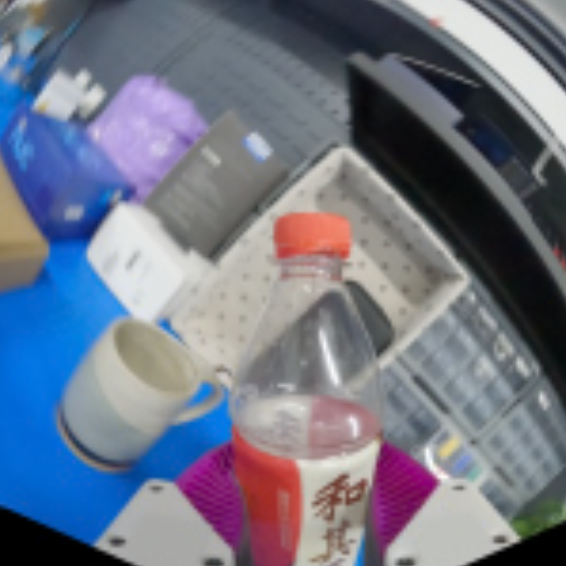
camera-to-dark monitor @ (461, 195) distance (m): 0.441
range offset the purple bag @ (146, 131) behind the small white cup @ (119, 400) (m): 0.291
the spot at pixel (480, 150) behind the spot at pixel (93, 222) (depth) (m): 0.084
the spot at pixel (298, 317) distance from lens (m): 0.105
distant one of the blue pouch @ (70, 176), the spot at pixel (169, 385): blue pouch @ (70, 176)
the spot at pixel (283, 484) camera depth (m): 0.091
